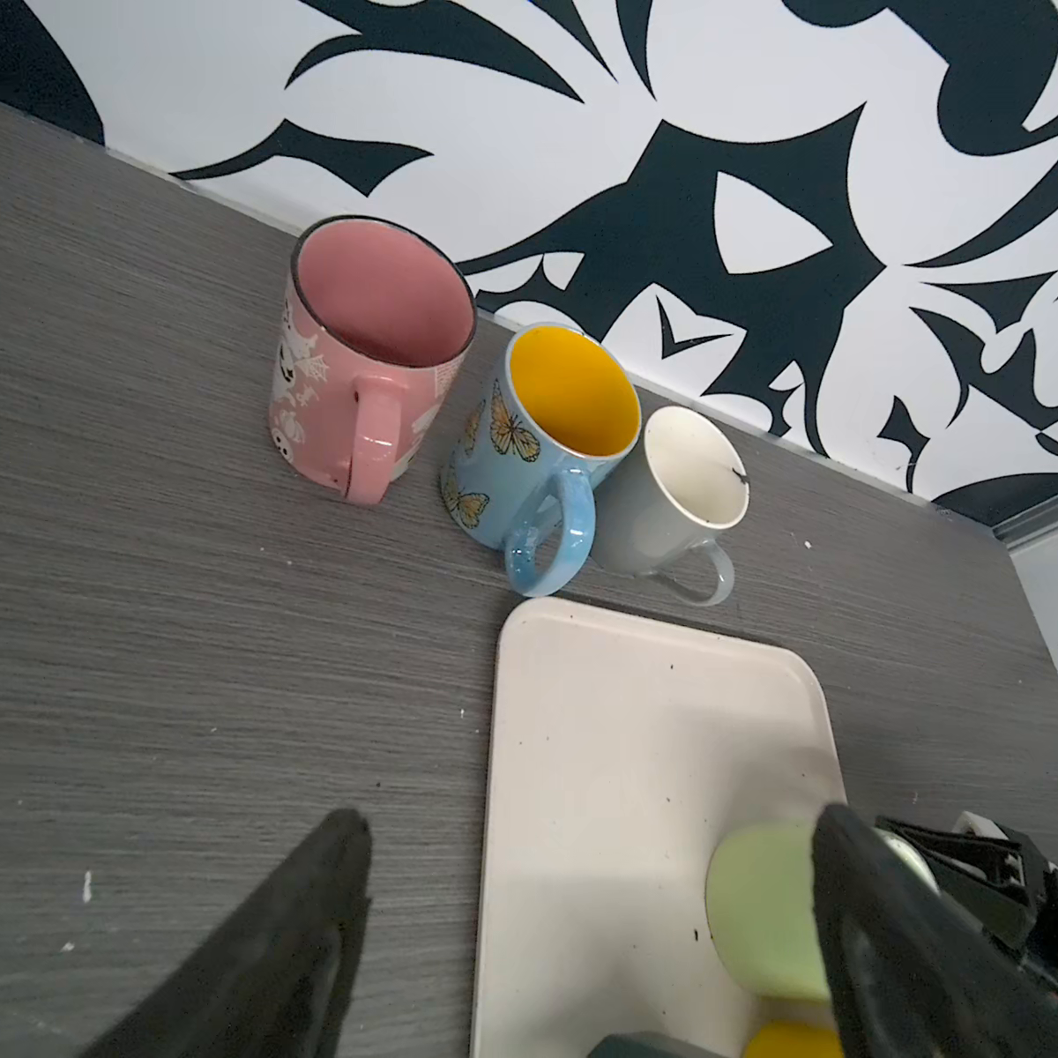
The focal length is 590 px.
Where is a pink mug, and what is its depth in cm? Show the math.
Location: (378, 310)
Edge pixels: (299, 471), (412, 232)
Span in the image = √((412 - 299)² + (471 - 232)²) = 264 px
True span ≈ 13.4 cm
Depth = focal length × true span / span in the image = 590 × 13.4 / 264 = 29.9 cm
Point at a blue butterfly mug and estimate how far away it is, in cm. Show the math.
Location: (555, 409)
Edge pixels: (496, 548), (598, 345)
Span in the image = √((598 - 496)² + (548 - 345)²) = 227 px
True span ≈ 12.8 cm
Depth = focal length × true span / span in the image = 590 × 12.8 / 227 = 33.3 cm
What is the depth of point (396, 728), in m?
0.305
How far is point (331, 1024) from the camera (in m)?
0.083
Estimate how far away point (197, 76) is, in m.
0.363
